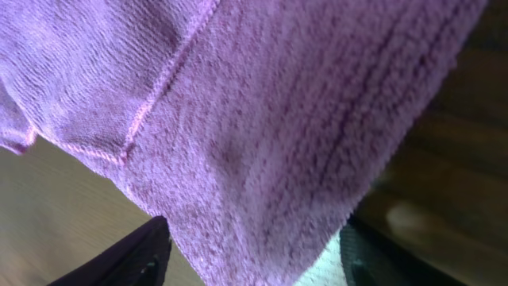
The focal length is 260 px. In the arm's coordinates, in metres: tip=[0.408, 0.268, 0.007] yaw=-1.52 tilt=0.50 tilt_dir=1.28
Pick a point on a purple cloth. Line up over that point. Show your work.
Purple cloth: pixel (236, 104)
Going straight down, the gripper lands at: (256, 230)
Error right in the picture ≈ -0.014 m
Error up in the picture ≈ 0.046 m
Picture right, in the arm's axes = (cos(yaw), sin(yaw)) = (cos(-1.52), sin(-1.52)) = (0.051, -0.999)
Picture up, in the arm's axes = (-sin(yaw), cos(yaw)) = (0.999, 0.051)
Move = error right × picture right + error up × picture up = -0.014 × (0.051, -0.999) + 0.046 × (0.999, 0.051) = (0.045, 0.016) m
New position = tip + move = (0.408, 0.268) + (0.045, 0.016) = (0.453, 0.284) m
Length of the move = √(0.045² + 0.016²) = 0.048 m
Lined up before the move (within 0.02 m)? 0.048 ≥ 0.02, so no
